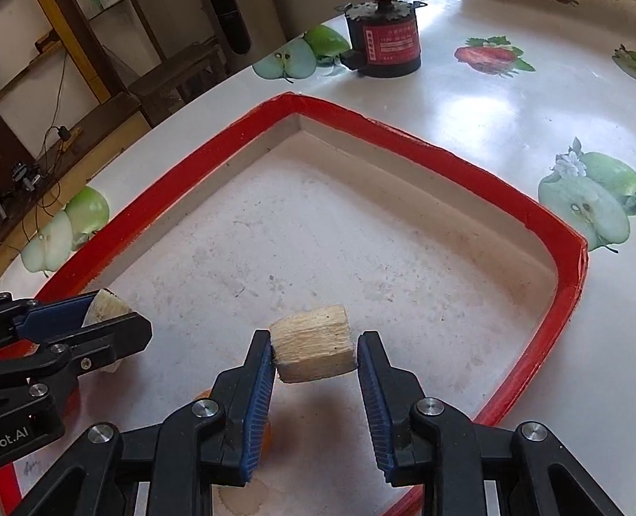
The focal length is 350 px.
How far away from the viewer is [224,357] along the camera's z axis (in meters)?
0.154

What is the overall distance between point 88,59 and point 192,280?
190.5cm

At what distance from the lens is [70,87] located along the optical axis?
1.390 metres

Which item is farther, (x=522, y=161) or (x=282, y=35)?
(x=282, y=35)

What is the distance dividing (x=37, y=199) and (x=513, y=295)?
5.743ft

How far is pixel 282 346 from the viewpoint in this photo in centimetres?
11.6

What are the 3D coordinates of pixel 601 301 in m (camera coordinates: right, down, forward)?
(0.132, 0.021, 0.125)

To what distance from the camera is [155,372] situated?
0.515ft

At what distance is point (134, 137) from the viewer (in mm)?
1465

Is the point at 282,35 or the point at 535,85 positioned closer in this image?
the point at 535,85

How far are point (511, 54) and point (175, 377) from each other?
1.179ft

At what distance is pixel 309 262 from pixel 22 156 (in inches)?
80.86

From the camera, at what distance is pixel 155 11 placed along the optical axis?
143.5 cm

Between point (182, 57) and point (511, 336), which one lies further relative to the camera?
point (182, 57)

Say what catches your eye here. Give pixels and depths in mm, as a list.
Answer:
- black motor (388, 42): 232 mm
- fruit-print tablecloth (505, 113): 205 mm
- smaller chunk (314, 344): 114 mm

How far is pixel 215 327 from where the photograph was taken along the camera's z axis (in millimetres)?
164

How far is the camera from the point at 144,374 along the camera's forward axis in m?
0.157

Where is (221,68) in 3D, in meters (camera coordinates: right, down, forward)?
(-0.406, -0.801, 1.299)
